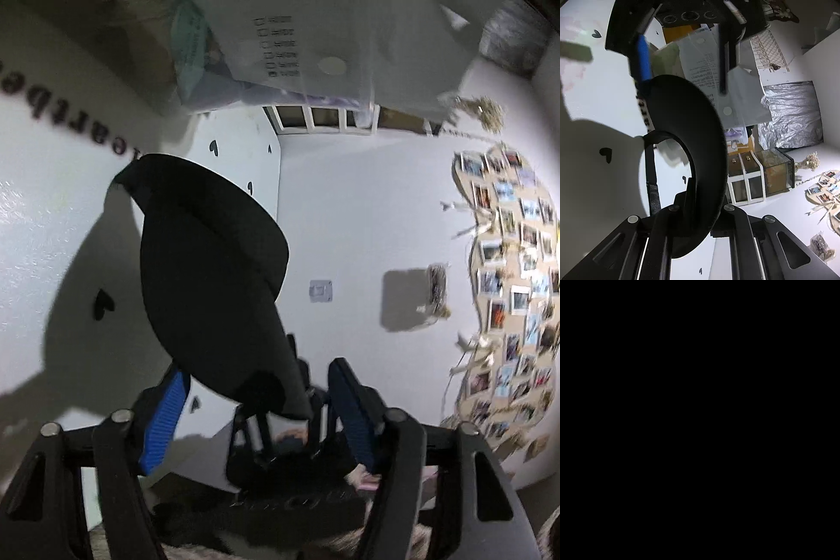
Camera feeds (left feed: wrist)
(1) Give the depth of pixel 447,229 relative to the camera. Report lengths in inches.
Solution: It's about 23.7 in away.
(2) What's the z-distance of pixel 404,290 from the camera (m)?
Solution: 0.619 m, roughly.
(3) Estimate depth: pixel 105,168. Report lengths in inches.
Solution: I'd say 6.7 in.
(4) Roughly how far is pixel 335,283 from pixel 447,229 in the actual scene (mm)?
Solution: Straight line: 351 mm.
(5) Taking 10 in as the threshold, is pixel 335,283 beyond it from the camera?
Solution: yep
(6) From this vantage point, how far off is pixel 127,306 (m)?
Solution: I'd estimate 0.212 m.
